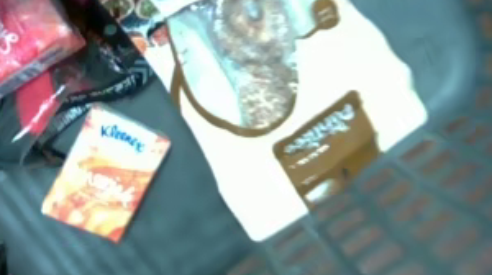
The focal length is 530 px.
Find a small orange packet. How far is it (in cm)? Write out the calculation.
Pixel: (118, 153)
Edges: (80, 226), (133, 121)
Apparent size = sqrt((133 - 80)^2 + (226 - 121)^2) = 118 px
Real size: about 7.2 cm
Depth = focal length * real size / apparent size = 530 * 7.2 / 118 = 32.3 cm
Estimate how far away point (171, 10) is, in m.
0.319
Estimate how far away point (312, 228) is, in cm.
35.3
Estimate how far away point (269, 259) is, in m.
0.347
